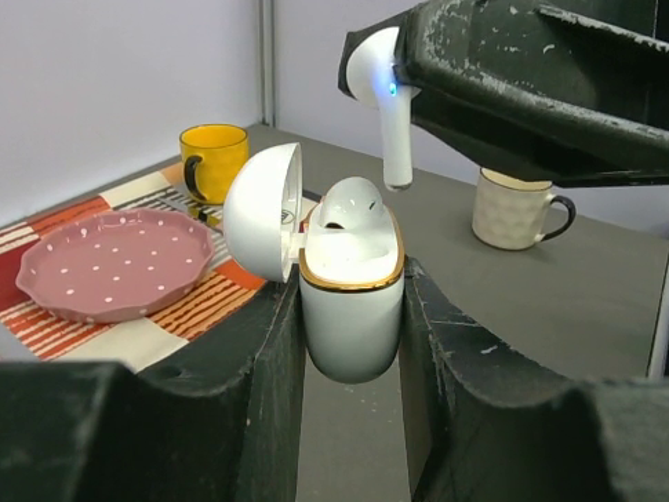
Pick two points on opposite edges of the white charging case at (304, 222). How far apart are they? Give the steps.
Physical size ~ 5.2 cm
Edges: (253, 156), (398, 345)
Size in the image = sqrt((398 - 253)**2 + (345 - 156)**2) = 238 px
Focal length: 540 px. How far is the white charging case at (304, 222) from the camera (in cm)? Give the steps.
Distance = focal length * physical size / size in the image = 540 * 5.2 / 238 = 11.8 cm
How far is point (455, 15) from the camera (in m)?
0.10
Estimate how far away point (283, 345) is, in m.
0.09
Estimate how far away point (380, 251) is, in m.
0.11
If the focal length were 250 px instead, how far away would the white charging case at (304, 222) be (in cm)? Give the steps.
Distance = focal length * physical size / size in the image = 250 * 5.2 / 238 = 5.5 cm
